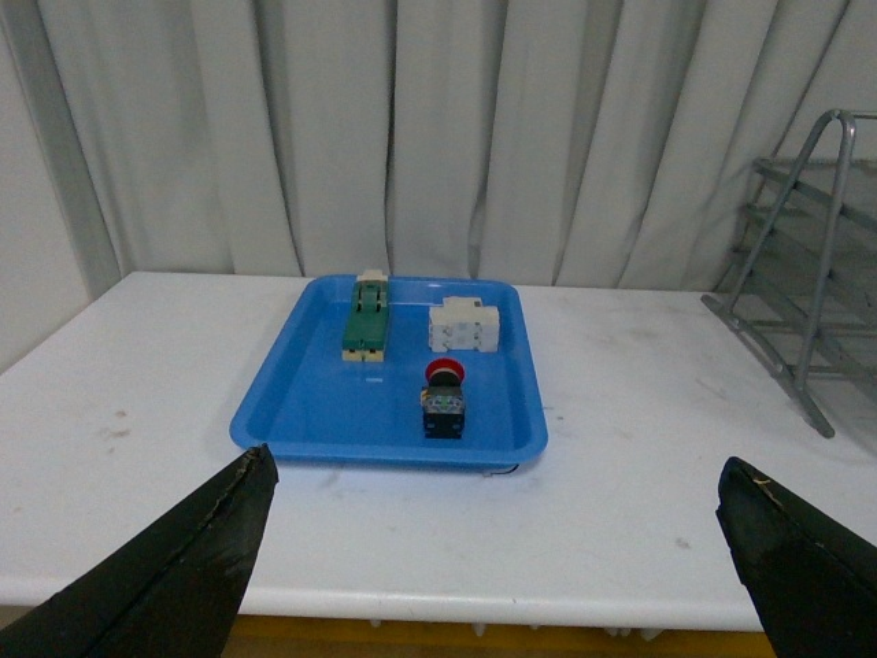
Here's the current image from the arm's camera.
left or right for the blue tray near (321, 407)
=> left
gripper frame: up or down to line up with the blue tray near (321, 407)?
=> down
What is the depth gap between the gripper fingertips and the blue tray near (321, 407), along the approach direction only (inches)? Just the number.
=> 14
